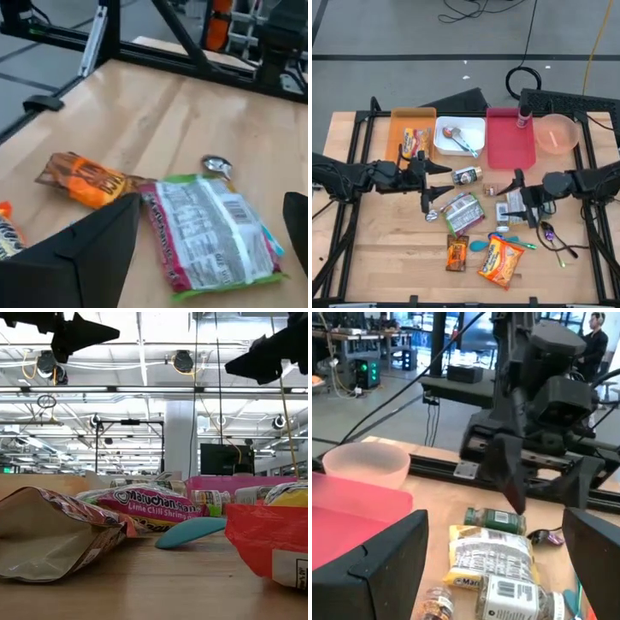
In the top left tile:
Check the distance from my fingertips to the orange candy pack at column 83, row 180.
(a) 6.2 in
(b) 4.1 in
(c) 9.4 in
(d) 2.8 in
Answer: (c) 9.4 in
